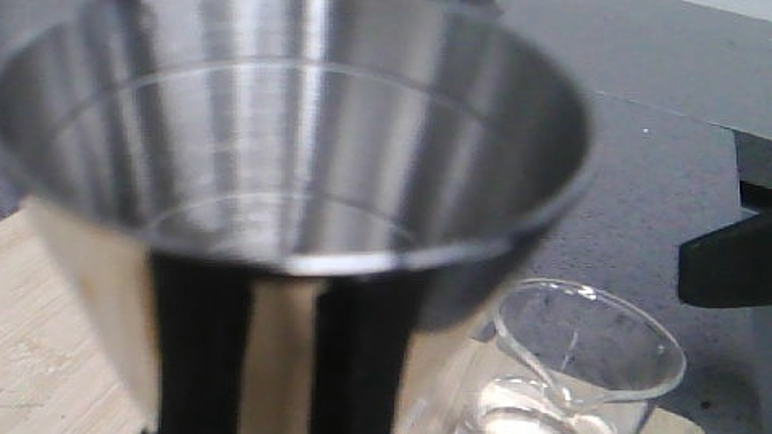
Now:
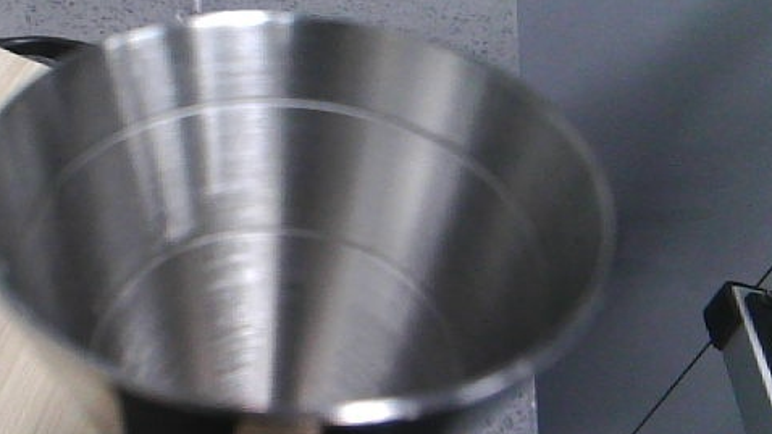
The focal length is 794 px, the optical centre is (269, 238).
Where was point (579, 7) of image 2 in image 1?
out of view
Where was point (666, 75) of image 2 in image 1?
out of view
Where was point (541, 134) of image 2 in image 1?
on the gripper
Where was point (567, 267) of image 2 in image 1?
on the gripper
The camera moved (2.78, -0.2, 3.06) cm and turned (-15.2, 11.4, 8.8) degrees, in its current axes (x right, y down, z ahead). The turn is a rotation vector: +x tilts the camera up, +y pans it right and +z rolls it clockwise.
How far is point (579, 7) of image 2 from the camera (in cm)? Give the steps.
Same point in image 1: out of view, so can't triangulate
Estimated depth: about 71.4 cm
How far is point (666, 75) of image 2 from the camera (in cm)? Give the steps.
Same point in image 1: out of view, so can't triangulate
Estimated depth: about 73.2 cm
